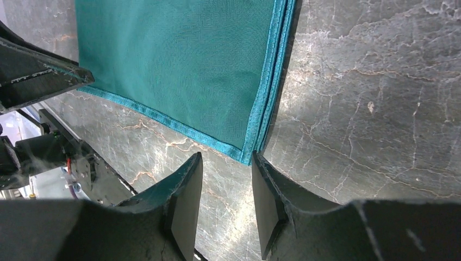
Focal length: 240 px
What is the distance between the camera and the cloth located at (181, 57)?
[a] 11.3in [b] 7.8in
[b]
side-to-side offset of the cloth from fingertips
[a] 1.5in to the right [b] 1.5in to the left
[b]
